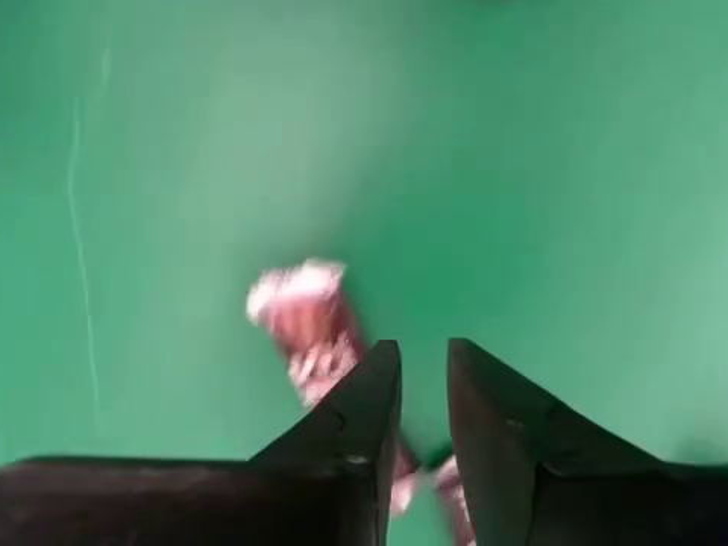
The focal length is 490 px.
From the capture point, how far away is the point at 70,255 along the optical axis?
0.158 m

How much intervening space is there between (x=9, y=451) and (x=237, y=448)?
0.262 feet

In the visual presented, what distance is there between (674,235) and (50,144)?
7.87 inches

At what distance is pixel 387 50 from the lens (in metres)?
0.149

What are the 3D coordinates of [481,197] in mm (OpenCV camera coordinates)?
(37, -24, 155)

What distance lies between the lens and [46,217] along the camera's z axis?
15.6 centimetres

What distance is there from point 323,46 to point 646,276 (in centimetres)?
12.5

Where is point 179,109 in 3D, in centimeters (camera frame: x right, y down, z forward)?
(-5.7, -5.0, 15.1)

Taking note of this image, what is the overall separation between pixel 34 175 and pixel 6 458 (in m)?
0.099

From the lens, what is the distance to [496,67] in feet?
0.491

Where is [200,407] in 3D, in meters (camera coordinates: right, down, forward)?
(-0.055, 0.045, 0.165)

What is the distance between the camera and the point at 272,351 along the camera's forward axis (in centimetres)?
16.2

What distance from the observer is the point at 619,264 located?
6.22 inches

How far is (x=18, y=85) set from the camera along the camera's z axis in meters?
0.150

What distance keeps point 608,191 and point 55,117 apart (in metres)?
0.175

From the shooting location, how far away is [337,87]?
15.0 centimetres

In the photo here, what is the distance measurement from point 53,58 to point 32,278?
0.229 ft

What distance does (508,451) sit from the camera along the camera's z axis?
67mm
